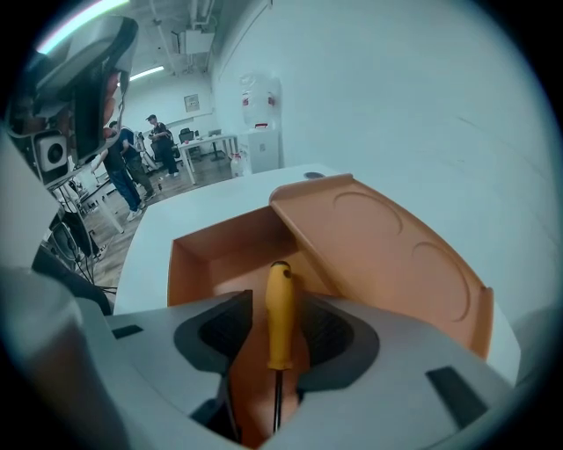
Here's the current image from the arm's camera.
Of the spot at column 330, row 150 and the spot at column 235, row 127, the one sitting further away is the spot at column 235, row 127.
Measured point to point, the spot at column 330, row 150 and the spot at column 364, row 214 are 711 mm apart.
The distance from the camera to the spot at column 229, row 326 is 67 mm.
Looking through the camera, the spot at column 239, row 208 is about 277 mm away.
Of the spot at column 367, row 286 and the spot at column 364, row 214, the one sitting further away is the spot at column 364, row 214.
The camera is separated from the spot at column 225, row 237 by 150 mm.
